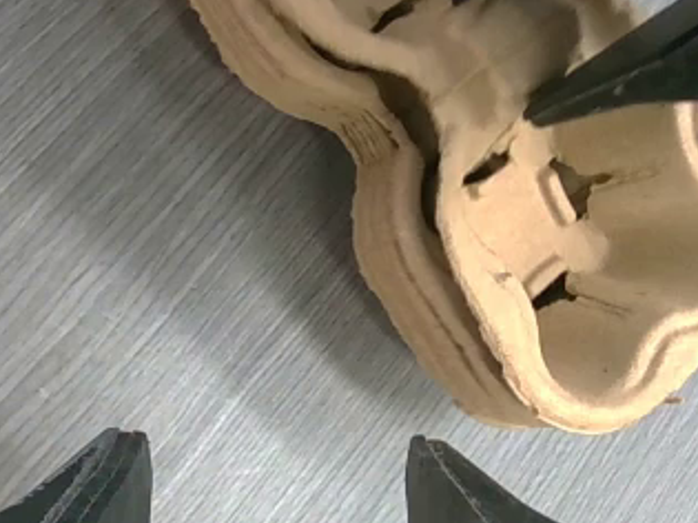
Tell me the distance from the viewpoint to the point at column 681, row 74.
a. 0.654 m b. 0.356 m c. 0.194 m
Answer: c.
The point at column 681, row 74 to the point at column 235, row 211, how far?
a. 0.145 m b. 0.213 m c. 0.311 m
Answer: a.
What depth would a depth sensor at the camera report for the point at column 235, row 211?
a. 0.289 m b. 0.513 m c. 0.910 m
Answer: a.
